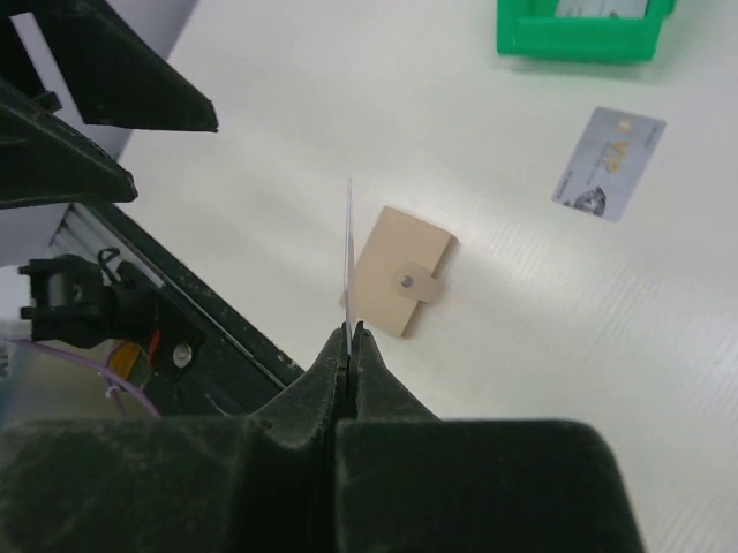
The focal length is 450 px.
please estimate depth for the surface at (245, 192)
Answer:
534 millimeters from the camera.
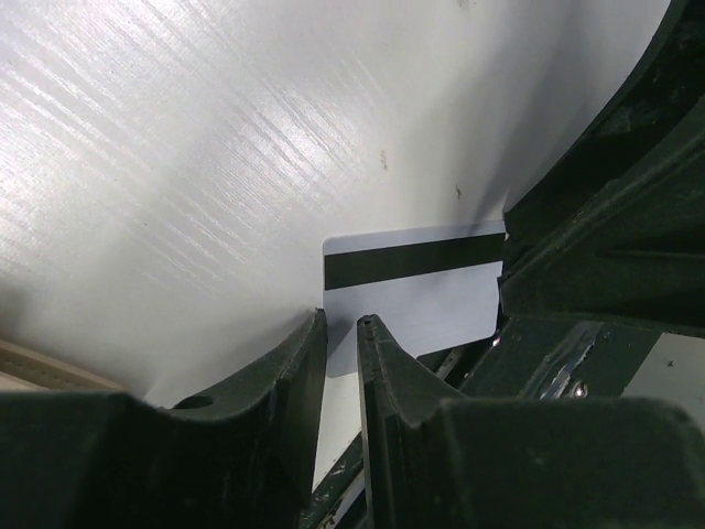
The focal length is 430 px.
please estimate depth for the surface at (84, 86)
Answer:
105 millimeters from the camera.
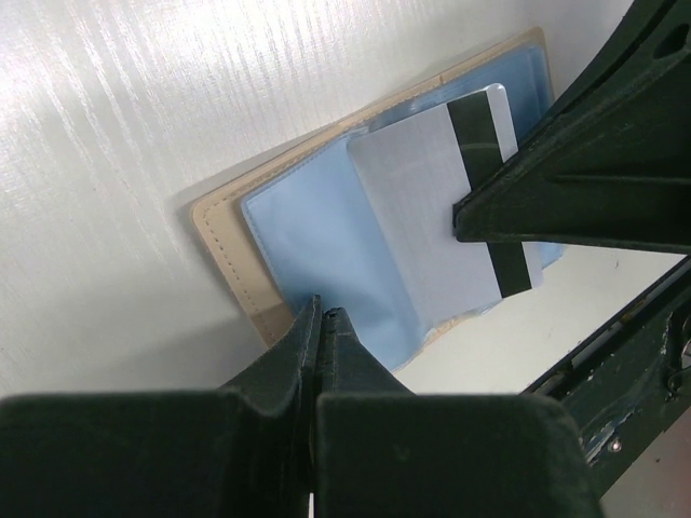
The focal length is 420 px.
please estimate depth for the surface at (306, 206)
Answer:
137 millimeters from the camera.
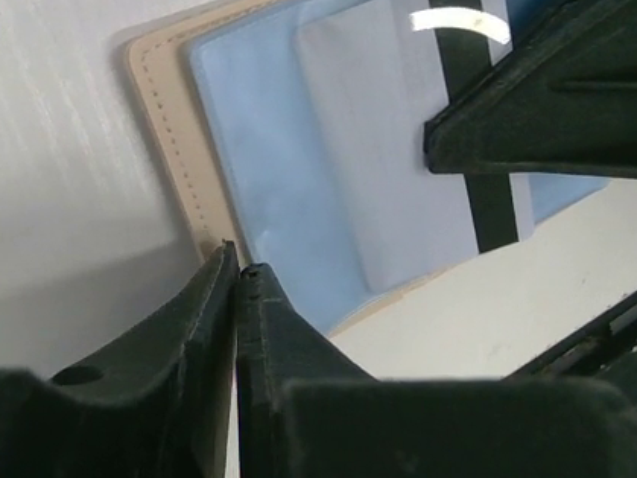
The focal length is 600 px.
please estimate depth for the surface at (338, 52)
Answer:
150 millimeters from the camera.
